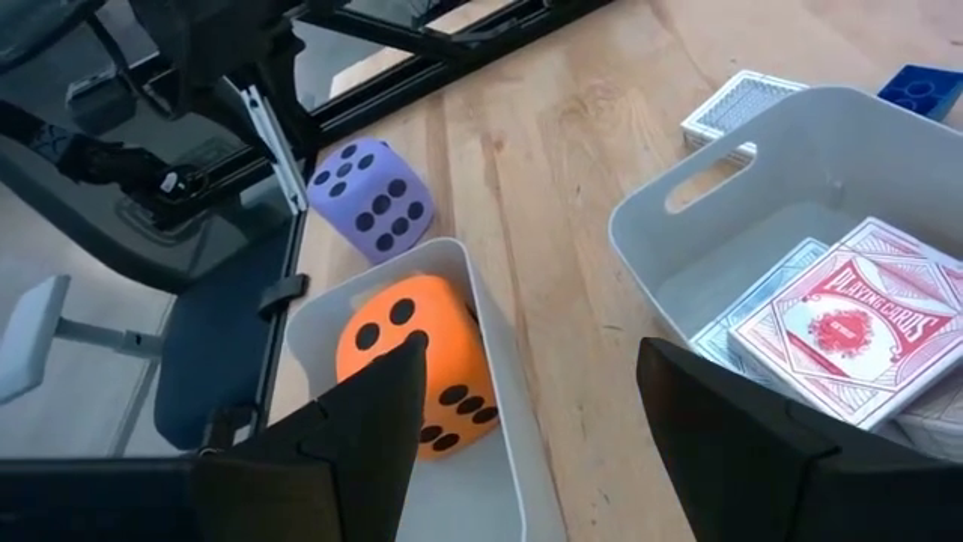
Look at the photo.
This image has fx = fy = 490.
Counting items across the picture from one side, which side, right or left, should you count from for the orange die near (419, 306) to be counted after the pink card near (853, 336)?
Right
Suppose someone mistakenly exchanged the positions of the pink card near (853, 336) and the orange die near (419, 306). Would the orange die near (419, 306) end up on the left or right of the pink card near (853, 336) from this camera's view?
Right
